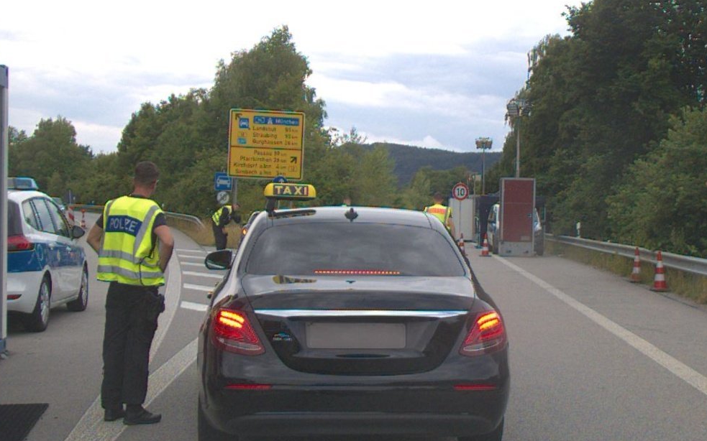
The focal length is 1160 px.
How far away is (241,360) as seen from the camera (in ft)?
20.0

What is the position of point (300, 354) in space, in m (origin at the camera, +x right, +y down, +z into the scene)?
(-0.27, 0.67, 6.11)

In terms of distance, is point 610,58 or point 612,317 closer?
point 612,317

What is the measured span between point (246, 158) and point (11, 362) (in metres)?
40.7

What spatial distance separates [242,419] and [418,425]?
0.92 meters

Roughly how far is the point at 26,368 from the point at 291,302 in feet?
18.2

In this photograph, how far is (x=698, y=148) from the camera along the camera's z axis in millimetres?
23830

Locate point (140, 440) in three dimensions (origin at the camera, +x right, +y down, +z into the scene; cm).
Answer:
(-137, 135, 757)

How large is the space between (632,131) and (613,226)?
18.9 feet

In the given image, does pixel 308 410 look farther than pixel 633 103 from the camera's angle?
No

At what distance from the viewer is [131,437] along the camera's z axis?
25.1 ft

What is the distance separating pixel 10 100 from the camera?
12071mm

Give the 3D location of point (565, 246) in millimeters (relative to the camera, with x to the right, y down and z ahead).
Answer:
(8107, 952, 43996)

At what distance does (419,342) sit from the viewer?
6309 mm

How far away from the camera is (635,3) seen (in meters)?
40.7

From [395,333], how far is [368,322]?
0.57 ft

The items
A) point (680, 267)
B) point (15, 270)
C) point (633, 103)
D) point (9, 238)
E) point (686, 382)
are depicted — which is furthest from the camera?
point (633, 103)

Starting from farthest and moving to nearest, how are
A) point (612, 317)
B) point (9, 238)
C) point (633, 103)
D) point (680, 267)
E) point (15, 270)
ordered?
point (633, 103), point (680, 267), point (612, 317), point (15, 270), point (9, 238)

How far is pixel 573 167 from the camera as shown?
57183mm

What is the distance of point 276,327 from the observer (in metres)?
6.14

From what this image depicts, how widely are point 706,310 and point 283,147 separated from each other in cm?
3505

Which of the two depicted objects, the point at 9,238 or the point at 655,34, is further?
the point at 655,34

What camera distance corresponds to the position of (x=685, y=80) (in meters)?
41.7
